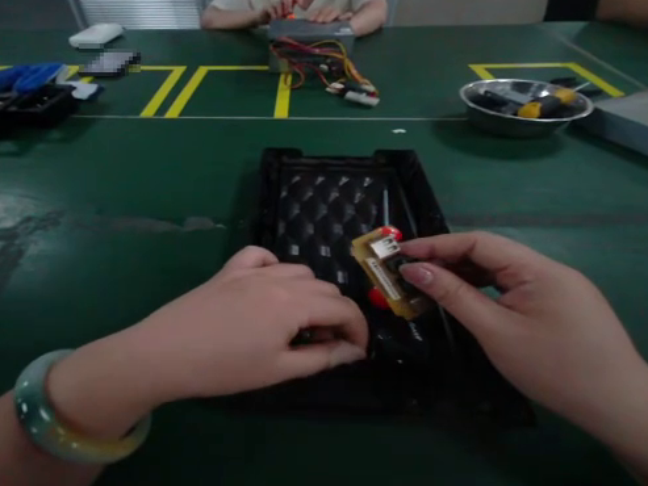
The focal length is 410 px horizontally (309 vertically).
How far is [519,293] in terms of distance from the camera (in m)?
0.23

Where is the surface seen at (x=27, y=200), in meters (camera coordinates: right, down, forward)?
(-0.347, -0.064, 0.425)

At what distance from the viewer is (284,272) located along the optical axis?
262 mm

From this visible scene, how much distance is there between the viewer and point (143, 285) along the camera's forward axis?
34.6 centimetres

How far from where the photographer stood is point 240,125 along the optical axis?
58.3 centimetres

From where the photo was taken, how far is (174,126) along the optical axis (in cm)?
57.8

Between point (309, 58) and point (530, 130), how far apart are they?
38.8cm

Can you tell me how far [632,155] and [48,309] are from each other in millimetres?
716

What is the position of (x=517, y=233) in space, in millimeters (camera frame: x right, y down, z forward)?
(185, -15, 438)

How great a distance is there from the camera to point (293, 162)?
48.4cm

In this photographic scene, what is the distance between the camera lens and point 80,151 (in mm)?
510

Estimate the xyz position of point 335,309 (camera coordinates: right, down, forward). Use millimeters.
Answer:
(4, 49, 242)

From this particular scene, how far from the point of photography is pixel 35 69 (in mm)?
574

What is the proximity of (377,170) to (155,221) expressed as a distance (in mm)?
267

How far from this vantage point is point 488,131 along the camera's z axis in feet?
1.98
